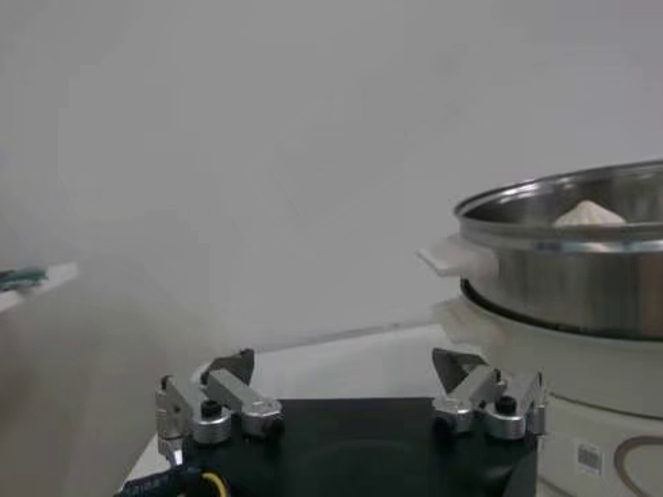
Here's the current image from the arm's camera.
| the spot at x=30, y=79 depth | 645 mm |
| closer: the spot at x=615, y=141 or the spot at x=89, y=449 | the spot at x=615, y=141 |
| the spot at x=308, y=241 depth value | 692 mm |
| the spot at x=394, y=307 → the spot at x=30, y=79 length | 652 mm |
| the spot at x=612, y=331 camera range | 273 mm |
